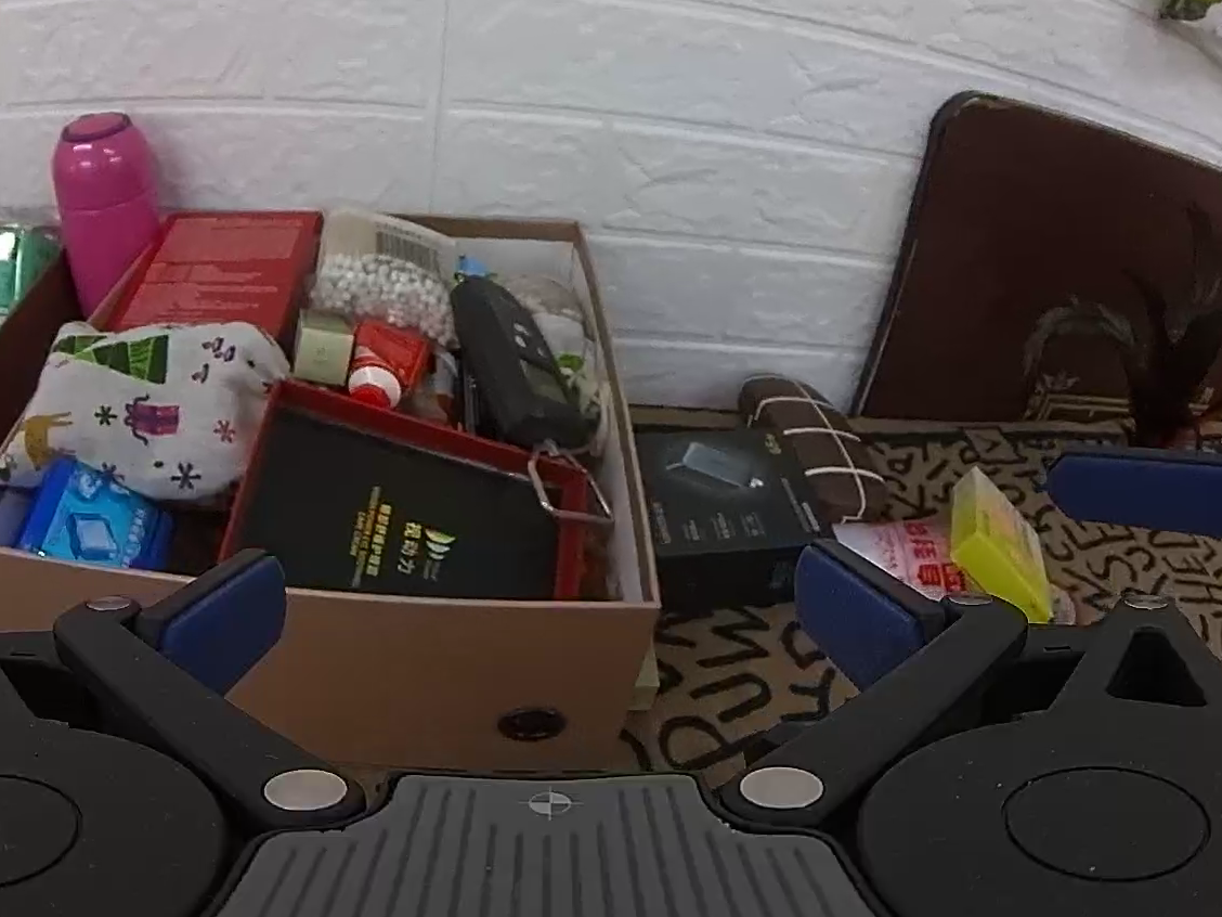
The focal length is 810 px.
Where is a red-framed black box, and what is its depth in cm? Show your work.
Location: (403, 503)
Endpoints: (248, 469), (579, 569)
Size in pixels = sqrt((579 - 248)**2 + (569 - 469)**2) = 346 px
Actual size ~ 14.0 cm
Distance from the camera = focal length * actual size / size in pixels = 810 * 14.0 / 346 = 32.8 cm
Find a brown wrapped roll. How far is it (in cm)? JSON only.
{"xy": [809, 433], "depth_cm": 48.5}
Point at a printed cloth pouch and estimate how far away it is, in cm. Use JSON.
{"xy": [143, 405], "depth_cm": 30.0}
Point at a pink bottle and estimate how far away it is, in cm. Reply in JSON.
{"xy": [105, 205], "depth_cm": 41.2}
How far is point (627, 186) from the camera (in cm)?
49.7
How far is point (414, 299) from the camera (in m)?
0.38
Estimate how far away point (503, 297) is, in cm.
37.6
